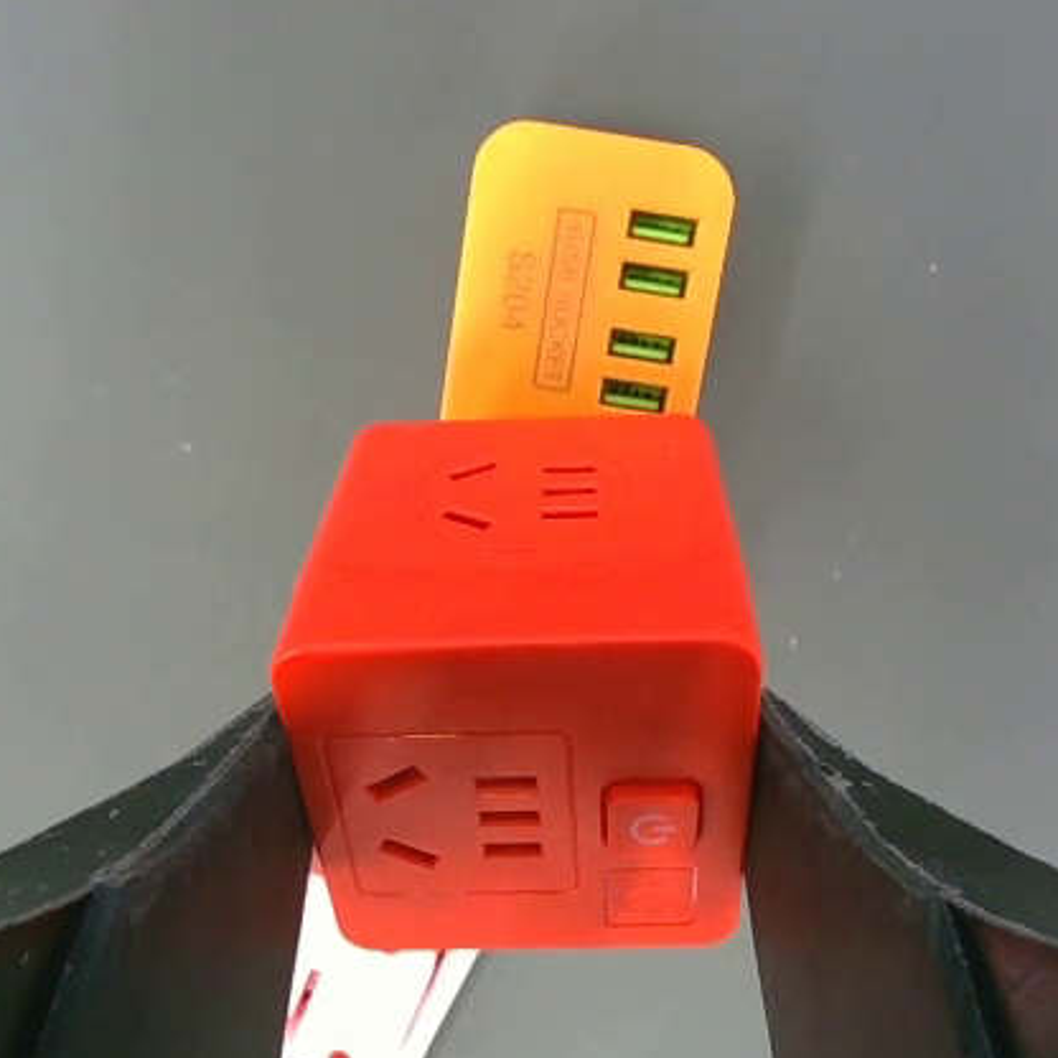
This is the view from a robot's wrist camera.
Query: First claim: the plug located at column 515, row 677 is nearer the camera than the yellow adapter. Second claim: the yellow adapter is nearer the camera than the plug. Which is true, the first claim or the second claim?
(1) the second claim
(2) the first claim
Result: (2) the first claim
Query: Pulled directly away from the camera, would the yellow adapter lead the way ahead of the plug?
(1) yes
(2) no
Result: (1) yes
